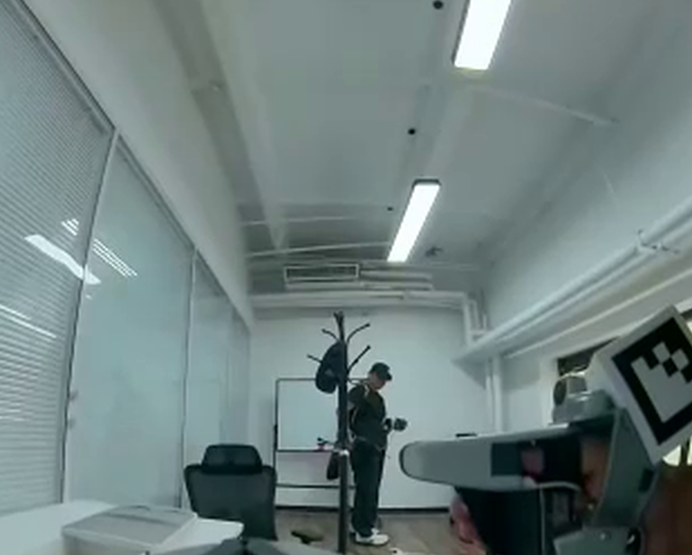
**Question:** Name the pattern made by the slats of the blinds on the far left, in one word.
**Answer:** Striped

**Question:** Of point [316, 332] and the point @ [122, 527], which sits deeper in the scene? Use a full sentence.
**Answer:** As for point [316, 332] and the point @ [122, 527], the farther away is point [316, 332].

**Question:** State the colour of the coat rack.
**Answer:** The coat rack is black.

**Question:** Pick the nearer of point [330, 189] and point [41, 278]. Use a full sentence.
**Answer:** Comparing point [330, 189] and point [41, 278], the smaller distance from the camera belongs to point [41, 278].

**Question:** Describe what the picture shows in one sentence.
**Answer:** A person in dark clothes and a cap stands near a coat rack and a whiteboard in an office room, with an office chair on the left and part of a gripper in the right foreground.

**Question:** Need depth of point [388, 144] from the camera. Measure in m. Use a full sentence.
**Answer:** By my estimate, point [388, 144] is 3.10 meters from the camera.

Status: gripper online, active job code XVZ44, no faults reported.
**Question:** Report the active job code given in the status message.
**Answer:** The active job code is XVZ44.

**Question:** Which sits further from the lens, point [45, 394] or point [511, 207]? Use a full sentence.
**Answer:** Of point [511, 207] and point [45, 394], the one with the larger depth is point [511, 207].

